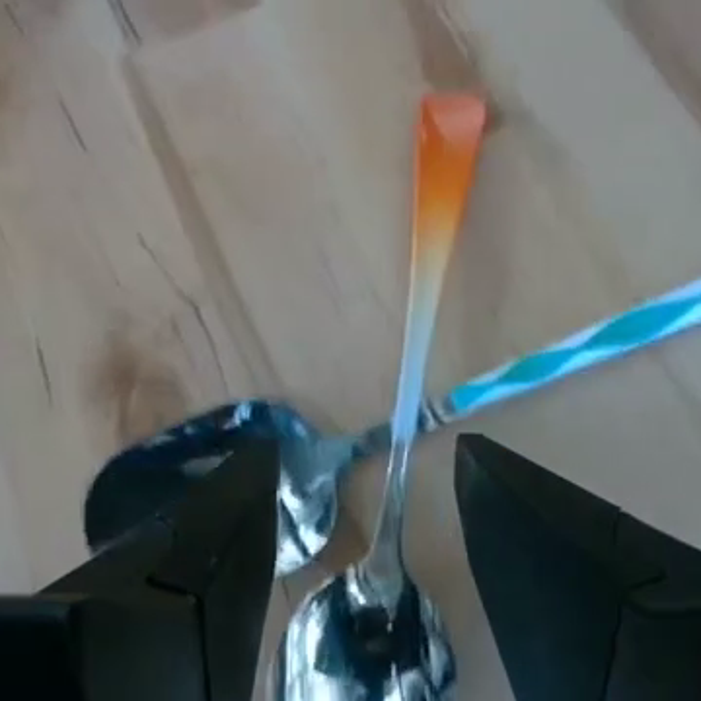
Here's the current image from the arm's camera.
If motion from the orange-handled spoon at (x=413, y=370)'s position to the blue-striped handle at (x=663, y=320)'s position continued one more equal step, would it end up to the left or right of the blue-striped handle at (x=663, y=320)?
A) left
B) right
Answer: B)
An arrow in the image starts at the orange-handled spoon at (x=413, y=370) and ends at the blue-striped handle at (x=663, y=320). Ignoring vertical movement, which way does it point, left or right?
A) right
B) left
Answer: A)
